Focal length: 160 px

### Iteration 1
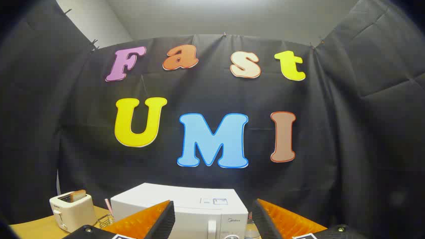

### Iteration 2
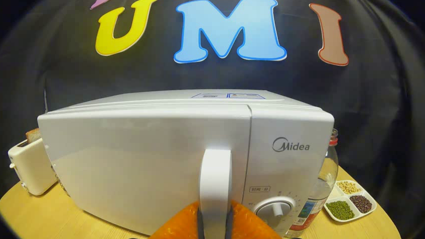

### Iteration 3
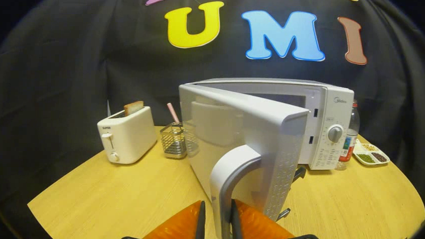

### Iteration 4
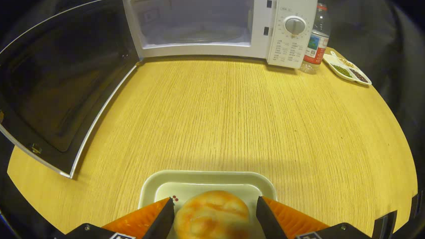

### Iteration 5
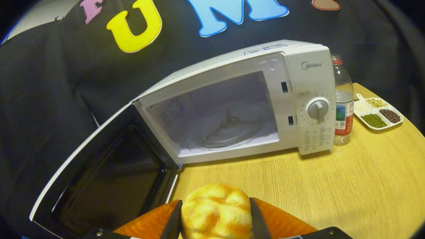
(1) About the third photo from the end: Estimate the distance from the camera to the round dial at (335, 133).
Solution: 0.295 metres.
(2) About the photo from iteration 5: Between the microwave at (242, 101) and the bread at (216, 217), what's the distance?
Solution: 0.499 metres.
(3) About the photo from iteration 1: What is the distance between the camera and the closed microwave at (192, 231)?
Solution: 0.331 metres.
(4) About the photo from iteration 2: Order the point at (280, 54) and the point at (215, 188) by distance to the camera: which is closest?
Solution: The point at (215, 188).
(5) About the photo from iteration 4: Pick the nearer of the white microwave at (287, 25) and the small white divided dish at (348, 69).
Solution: The white microwave.
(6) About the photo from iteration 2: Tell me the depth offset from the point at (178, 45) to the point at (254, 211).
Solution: -0.356 metres.
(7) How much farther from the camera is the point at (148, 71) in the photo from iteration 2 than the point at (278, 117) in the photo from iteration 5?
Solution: 0.234 metres.
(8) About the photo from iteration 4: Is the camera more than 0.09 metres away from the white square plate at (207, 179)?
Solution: Yes.
